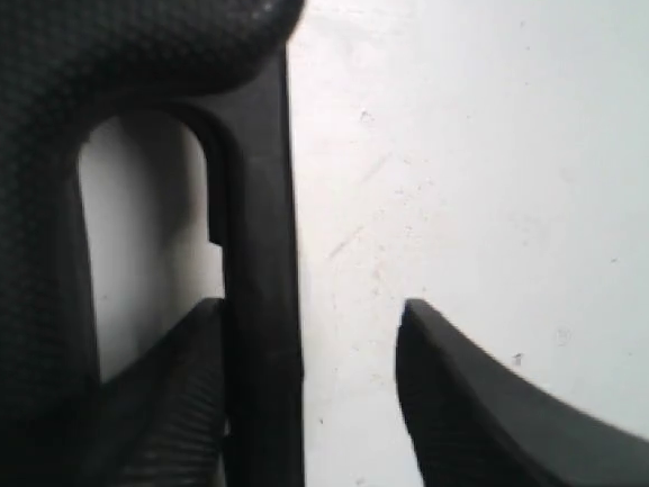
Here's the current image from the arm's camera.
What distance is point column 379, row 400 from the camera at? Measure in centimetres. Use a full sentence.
The z-distance from the camera to point column 379, row 400 is 16.6 cm.
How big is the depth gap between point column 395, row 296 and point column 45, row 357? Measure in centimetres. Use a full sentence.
Subtracting the depth of point column 45, row 357 from that of point column 395, row 296 gives 8.3 cm.
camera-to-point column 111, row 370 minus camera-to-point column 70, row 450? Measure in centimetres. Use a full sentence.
Relative to the camera, point column 111, row 370 is deeper than point column 70, row 450 by 6.9 cm.
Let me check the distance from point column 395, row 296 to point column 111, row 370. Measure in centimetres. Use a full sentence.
distance from point column 395, row 296 to point column 111, row 370 is roughly 7.8 cm
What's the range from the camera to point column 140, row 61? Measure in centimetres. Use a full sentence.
From where the picture was taken, point column 140, row 61 is about 7.4 cm away.
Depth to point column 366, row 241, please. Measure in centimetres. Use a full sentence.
The photo places point column 366, row 241 at a depth of 15.4 cm.
